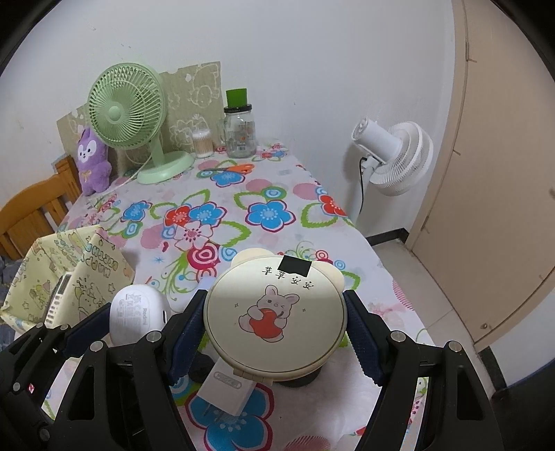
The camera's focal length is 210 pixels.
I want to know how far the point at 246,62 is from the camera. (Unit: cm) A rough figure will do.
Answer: 46 centimeters
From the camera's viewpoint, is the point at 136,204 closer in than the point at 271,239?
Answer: no
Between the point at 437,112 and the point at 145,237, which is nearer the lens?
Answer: the point at 145,237
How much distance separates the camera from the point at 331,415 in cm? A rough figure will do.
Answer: 14 centimeters
